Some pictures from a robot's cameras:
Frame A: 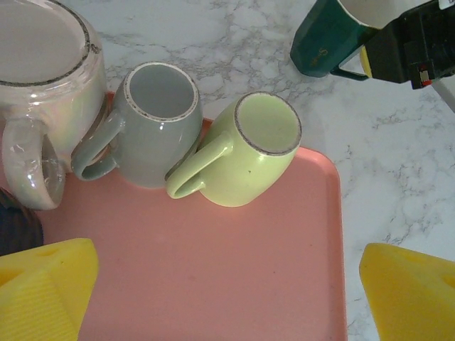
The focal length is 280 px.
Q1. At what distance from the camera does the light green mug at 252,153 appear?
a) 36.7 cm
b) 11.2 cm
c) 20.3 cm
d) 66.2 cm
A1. c

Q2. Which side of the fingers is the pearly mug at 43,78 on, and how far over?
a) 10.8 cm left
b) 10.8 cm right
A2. a

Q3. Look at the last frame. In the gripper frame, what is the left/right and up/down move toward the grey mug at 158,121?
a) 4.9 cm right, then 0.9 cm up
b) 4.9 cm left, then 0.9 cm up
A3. b

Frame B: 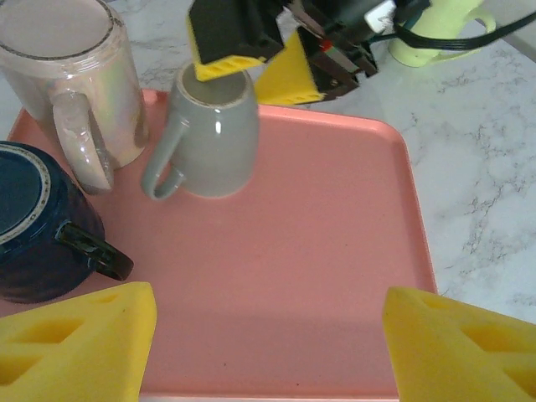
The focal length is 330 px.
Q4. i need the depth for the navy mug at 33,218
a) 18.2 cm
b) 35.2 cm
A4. a

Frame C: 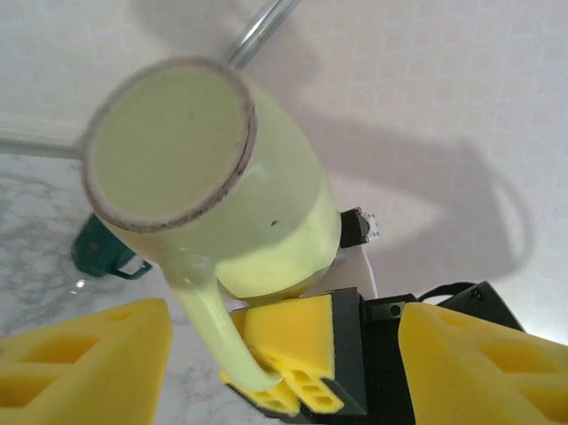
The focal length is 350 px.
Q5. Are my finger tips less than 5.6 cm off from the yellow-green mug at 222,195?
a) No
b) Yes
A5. b

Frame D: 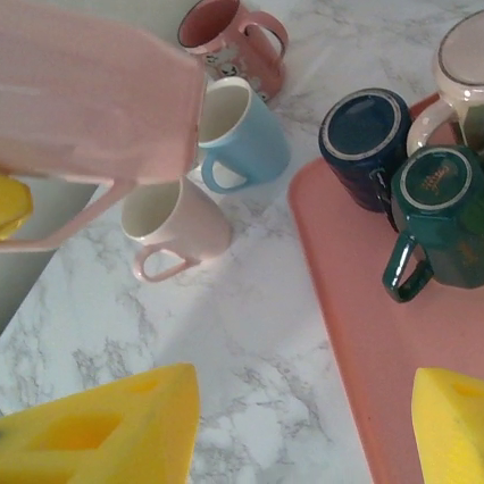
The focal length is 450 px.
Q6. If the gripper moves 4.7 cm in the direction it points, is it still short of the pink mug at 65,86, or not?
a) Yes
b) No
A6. a

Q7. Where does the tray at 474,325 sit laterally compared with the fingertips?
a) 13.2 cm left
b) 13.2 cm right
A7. b

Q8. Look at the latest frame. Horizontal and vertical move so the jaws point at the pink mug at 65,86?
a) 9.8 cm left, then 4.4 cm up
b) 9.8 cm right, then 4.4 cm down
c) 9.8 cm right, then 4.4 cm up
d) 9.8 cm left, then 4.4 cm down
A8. a

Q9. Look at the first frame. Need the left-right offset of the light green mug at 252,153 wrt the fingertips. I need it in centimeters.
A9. 1.6 cm right

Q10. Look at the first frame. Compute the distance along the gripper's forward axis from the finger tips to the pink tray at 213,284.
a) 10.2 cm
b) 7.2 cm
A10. a

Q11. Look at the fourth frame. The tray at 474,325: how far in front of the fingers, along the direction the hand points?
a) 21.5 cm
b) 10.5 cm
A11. a

